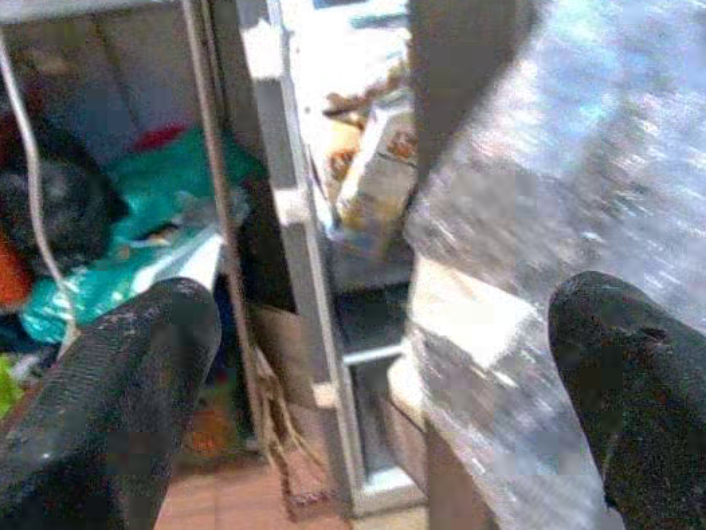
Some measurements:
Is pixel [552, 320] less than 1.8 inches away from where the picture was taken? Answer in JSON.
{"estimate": false}
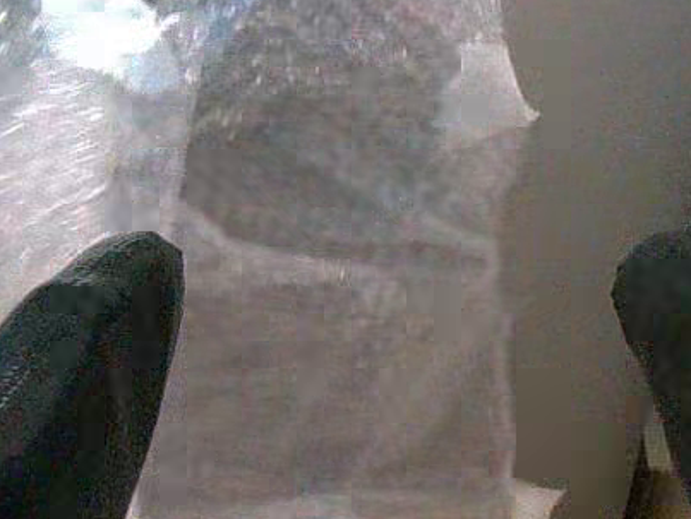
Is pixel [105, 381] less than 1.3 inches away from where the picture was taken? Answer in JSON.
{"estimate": false}
